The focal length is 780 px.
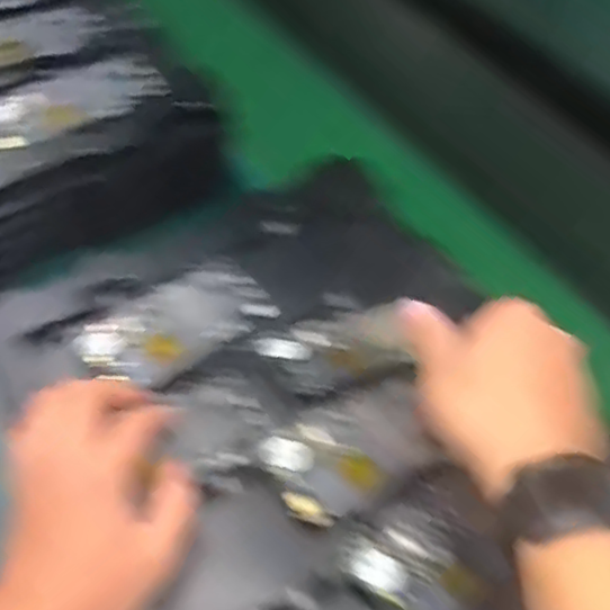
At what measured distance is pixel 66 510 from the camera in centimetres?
40.0

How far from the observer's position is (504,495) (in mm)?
332

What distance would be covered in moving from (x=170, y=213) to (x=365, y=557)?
0.295 metres

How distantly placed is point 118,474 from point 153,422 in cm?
3.8

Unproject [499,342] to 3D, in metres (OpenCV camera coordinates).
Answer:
(0.099, 0.021, 0.419)

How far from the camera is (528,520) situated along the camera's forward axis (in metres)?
0.327

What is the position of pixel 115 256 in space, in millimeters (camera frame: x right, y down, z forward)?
(-142, -35, 569)

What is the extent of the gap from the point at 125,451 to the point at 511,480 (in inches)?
8.17

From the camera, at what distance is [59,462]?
41.4cm

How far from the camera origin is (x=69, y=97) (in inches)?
22.81

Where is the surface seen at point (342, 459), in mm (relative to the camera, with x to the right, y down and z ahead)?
(22, 95, 472)

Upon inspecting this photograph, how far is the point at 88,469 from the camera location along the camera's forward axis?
0.414 m

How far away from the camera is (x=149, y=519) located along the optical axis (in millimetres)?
413

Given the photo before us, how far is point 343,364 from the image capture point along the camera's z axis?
50.3cm

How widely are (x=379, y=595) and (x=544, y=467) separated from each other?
0.148 metres

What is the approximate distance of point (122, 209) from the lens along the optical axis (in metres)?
0.567
